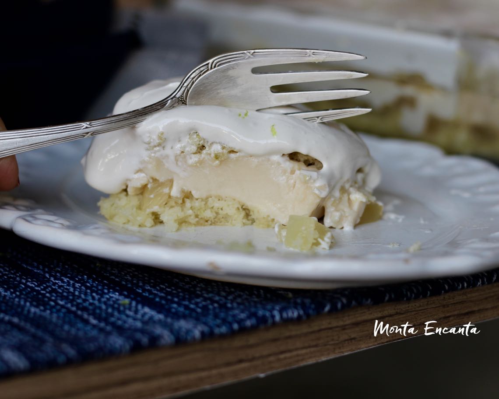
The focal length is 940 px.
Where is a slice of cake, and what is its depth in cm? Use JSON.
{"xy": [228, 168], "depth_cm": 32.1}
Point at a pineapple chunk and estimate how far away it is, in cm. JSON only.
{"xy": [304, 234], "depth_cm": 29.3}
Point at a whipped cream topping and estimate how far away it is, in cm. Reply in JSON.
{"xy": [228, 132], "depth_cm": 31.1}
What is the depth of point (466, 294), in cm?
29.0
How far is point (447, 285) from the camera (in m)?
0.285
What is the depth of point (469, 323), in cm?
29.3
